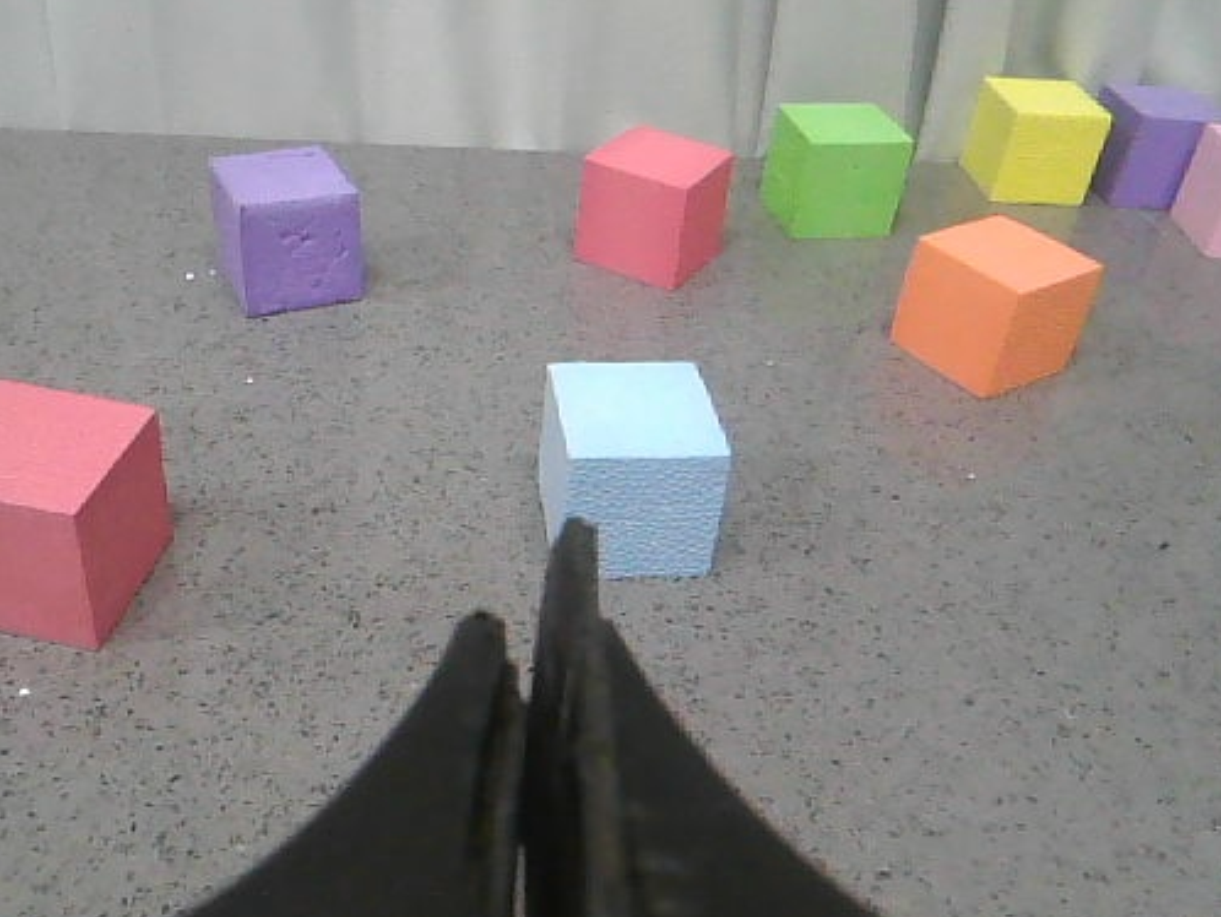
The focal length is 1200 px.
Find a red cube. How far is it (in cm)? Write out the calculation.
Position in the image: (38, 508)
Edge pixels: (9, 630), (57, 390)
Span in the image = √((57 − 9)² + (630 − 390)²) = 245 px
True span ≈ 8.2 cm
Distance = focal length × true span / span in the image = 1200 × 8.2 / 245 = 40.2 cm
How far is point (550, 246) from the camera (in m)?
0.66
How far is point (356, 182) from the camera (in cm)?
71.2
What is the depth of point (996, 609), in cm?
45.0
